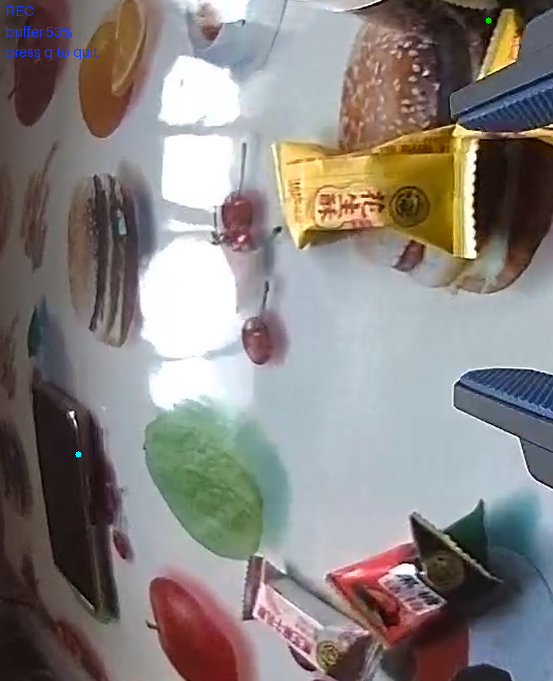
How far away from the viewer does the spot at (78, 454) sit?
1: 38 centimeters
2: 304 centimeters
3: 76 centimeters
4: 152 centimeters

1

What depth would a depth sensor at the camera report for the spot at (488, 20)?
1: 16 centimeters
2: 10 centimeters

1

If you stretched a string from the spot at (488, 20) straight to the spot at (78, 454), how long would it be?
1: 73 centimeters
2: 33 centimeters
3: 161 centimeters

2

